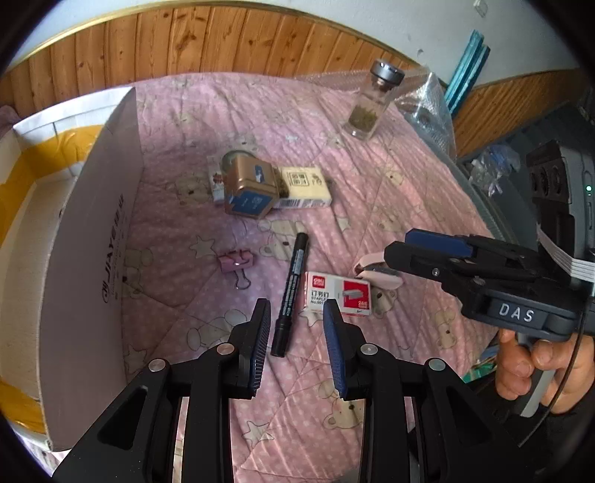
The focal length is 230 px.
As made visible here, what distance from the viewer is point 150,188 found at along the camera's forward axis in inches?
9.31

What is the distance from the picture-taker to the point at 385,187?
14.55 inches

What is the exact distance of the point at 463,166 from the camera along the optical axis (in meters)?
1.235

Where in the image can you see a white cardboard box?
[93, 238]

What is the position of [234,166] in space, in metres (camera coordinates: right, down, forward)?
(-0.064, -0.086, 0.230)

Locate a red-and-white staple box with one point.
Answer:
(338, 294)

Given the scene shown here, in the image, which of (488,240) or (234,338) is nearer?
(234,338)

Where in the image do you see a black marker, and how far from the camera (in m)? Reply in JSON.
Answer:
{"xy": [292, 288], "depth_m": 0.215}

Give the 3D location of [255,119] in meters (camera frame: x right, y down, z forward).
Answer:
(-0.071, -0.235, 0.373)

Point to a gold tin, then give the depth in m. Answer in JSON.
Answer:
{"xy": [253, 190], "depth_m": 0.218}

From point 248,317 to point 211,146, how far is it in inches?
9.88

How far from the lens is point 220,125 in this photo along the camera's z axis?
0.338 m

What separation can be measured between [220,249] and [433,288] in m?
0.285

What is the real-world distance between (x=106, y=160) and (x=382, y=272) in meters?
0.292

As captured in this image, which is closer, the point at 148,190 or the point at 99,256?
the point at 99,256

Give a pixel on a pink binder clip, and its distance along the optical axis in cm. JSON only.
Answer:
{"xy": [236, 262], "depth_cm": 21.0}

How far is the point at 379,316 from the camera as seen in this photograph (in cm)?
23.6

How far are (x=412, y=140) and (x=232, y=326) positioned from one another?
0.666m

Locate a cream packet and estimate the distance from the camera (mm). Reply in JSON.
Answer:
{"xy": [302, 184], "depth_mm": 272}

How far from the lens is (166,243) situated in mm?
210

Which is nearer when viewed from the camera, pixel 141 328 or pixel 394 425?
pixel 394 425

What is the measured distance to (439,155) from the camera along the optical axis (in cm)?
58.8

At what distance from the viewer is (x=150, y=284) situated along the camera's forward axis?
18.5 centimetres
